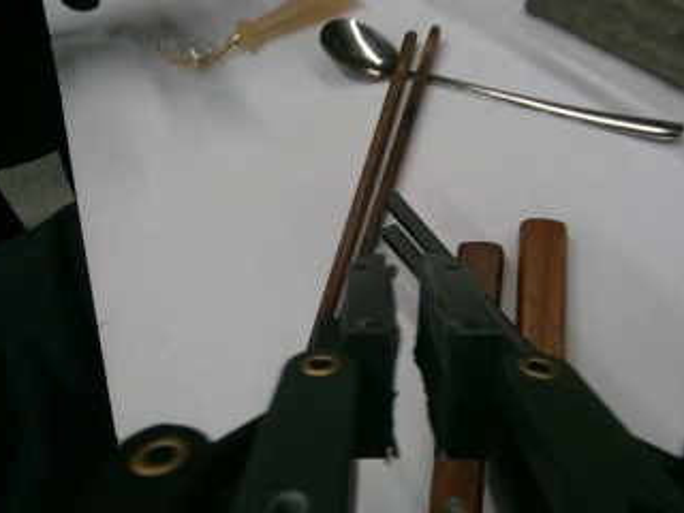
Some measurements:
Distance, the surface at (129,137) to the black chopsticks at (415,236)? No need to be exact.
19 cm
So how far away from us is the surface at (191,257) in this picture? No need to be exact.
20 cm
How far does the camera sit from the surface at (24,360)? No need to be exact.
26 cm
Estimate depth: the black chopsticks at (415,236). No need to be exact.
18 cm
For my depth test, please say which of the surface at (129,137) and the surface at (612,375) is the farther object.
the surface at (129,137)
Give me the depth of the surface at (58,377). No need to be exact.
26 cm
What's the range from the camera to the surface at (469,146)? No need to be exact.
21 cm
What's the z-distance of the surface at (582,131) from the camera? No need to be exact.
20 cm
